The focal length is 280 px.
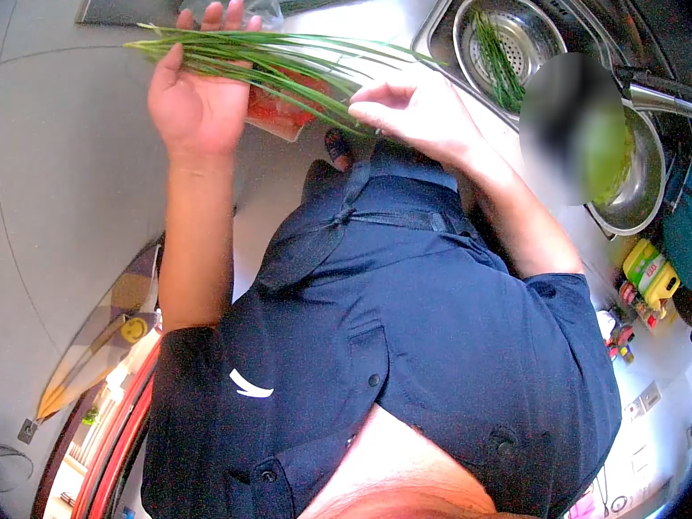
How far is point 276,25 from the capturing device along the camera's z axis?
25.5 cm

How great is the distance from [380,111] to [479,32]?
56.5 cm

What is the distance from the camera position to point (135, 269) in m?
0.54

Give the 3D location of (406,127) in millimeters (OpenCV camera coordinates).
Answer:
(57, -119, 226)

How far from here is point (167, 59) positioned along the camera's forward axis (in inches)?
6.25

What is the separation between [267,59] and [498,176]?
251 mm

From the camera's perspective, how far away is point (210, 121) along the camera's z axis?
203mm

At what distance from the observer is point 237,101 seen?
210mm

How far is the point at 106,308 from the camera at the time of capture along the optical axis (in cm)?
45.7

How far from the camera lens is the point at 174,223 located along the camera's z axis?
0.793 ft

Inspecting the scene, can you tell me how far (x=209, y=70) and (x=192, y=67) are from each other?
0.062 ft

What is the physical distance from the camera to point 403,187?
12.00 inches

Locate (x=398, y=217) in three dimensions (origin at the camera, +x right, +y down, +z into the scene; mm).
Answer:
(52, -42, 270)

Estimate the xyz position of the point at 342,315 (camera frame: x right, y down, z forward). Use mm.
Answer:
(-3, 46, 221)

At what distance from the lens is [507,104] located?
53.3cm
